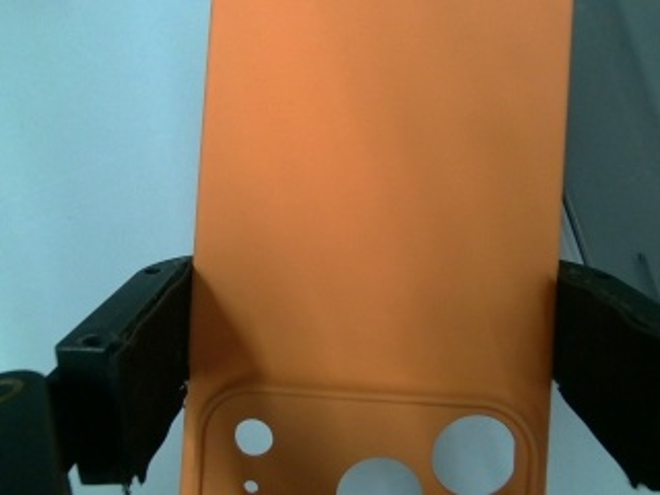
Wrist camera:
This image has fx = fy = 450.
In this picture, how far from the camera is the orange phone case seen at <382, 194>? 7.9 centimeters.
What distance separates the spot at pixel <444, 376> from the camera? 7.9 centimeters.
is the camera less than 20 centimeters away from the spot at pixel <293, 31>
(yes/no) Yes.
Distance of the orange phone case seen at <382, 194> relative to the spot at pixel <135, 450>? 5.6 centimeters.
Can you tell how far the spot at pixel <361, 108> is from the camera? 7.9 centimeters.
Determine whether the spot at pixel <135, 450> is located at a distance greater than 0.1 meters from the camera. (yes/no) No.
